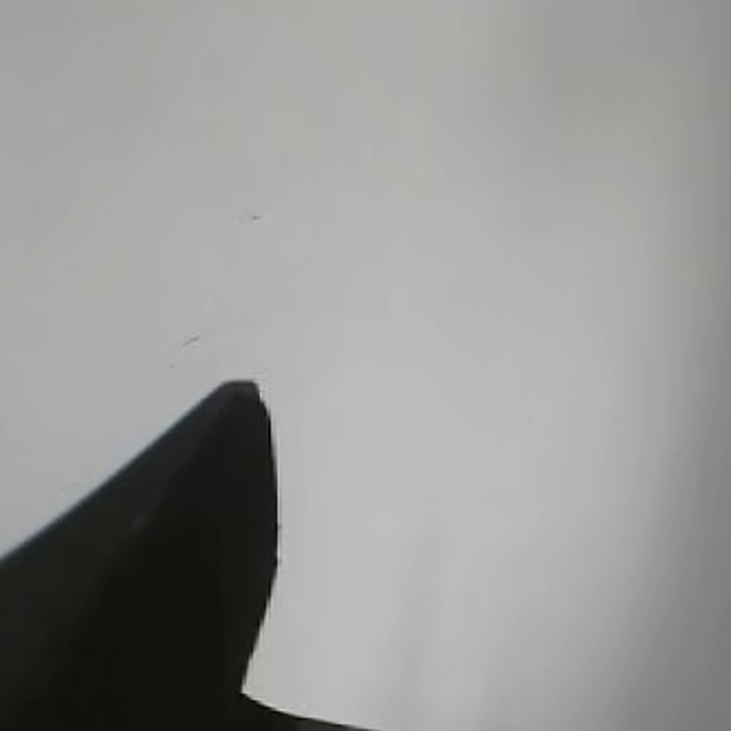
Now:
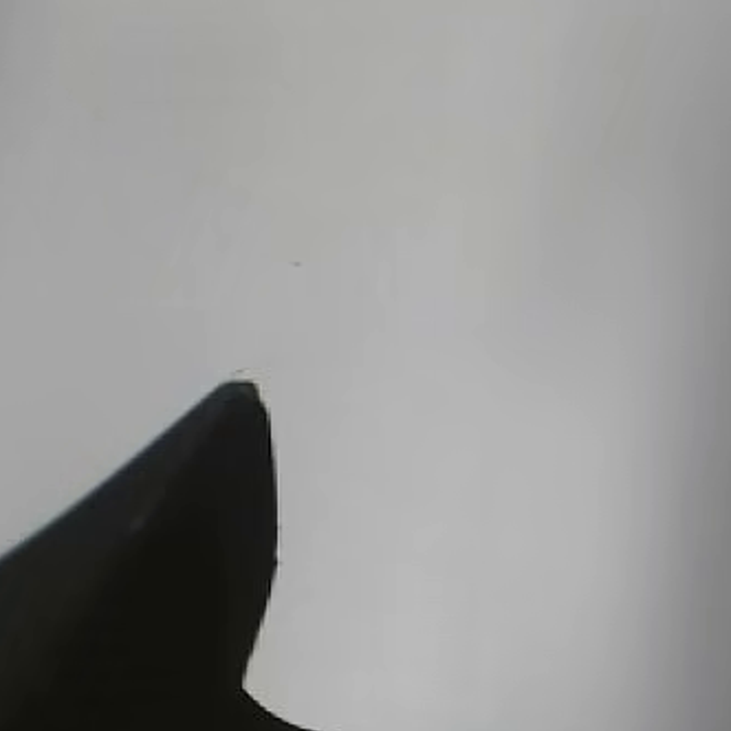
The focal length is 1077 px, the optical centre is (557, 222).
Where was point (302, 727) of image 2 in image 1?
[286, 716]
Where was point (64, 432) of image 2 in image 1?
[2, 408]
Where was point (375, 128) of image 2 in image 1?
[341, 52]
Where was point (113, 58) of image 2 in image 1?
out of view
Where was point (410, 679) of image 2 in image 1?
[400, 670]
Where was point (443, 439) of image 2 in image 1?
[431, 418]
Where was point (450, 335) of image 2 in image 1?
[436, 301]
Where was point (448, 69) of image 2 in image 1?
out of view
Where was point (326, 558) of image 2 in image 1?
[304, 545]
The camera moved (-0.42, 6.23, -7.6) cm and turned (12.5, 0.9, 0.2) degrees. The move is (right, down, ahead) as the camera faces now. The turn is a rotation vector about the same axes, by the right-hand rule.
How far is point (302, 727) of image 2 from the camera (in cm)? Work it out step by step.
In image 1: (286, 716)
Lens distortion: small
Corrected for the turn = (286, 716) rotated by (-12.5, -0.9, -0.2) degrees = (231, 1042)
Parallax in y = 1042 − 727 = 315 px
Pixels from centre = 1042 − 222 = 820 px
Depth = (focal length × move down − pixels from centre × move ahead) ÷ parallax = (1077 × 6.23 − 820 × (-7.6)) ÷ 315 = (6709.71 − (-6232)) ÷ 315 = 12941.71 ÷ 315 = 41.1 cm
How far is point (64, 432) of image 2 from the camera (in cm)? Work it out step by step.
In image 1: (2, 408)
Lens distortion: small
Corrected for the turn = (2, 408) rotated by (-12.5, -0.9, -0.2) degrees = (-56, 669)
Parallax in y = 669 − 432 = 237 px
Pixels from centre = 669 − 222 = 447 px
Depth = (focal length × move down − pixels from centre × move ahead) ÷ parallax = (1077 × 6.23 − 447 × (-7.6)) ÷ 237 = (6709.71 − (-3397.2)) ÷ 237 = 10106.91 ÷ 237 = 42.6 cm
